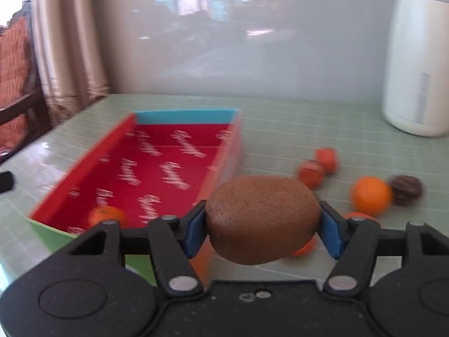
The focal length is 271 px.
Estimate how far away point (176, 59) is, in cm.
61.1
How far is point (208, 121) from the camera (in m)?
0.360
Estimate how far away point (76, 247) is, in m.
0.064
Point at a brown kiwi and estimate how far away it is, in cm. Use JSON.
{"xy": [263, 211], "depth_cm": 10.4}
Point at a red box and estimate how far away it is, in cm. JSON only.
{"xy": [168, 157], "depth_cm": 36.5}
